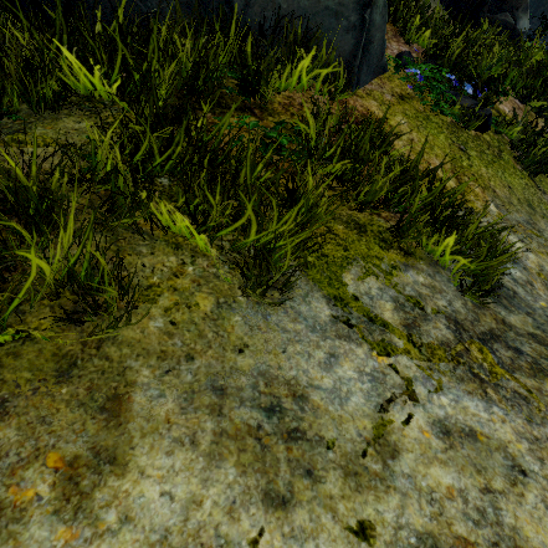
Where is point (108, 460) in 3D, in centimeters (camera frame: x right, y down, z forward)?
(-40, 46, 94)

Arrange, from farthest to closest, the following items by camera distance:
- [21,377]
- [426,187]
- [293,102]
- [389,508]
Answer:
1. [293,102]
2. [426,187]
3. [21,377]
4. [389,508]

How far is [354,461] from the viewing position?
42.3 inches

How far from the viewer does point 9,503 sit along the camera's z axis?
84 centimetres

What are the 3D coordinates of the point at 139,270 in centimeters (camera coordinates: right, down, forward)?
(-48, -1, 145)

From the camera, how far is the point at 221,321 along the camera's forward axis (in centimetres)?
136

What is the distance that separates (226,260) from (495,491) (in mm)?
1185

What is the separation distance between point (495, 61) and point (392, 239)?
3182mm

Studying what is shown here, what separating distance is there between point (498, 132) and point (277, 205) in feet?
12.6

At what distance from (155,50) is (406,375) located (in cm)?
203

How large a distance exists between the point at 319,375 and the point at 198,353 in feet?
1.33

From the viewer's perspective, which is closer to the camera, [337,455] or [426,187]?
[337,455]

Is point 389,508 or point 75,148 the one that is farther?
point 75,148

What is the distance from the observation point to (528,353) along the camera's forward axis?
180cm

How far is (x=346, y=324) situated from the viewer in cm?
153

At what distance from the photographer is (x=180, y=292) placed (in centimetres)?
141

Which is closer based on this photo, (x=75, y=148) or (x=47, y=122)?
(x=75, y=148)

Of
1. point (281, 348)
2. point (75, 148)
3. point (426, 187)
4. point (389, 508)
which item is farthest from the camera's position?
point (426, 187)

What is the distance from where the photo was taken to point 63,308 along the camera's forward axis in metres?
1.17

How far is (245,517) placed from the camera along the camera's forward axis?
2.91 feet

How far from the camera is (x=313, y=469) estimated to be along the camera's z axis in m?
1.03

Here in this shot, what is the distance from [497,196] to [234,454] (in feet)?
11.1

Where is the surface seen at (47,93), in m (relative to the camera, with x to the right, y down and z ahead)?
(-1.16, -0.91, 2.14)
